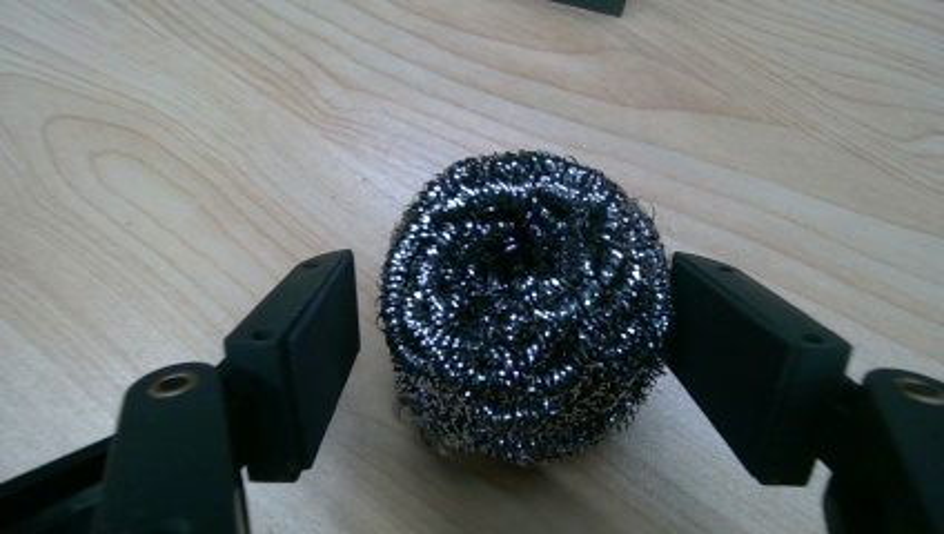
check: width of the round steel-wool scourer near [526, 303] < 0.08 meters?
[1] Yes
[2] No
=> [1] Yes
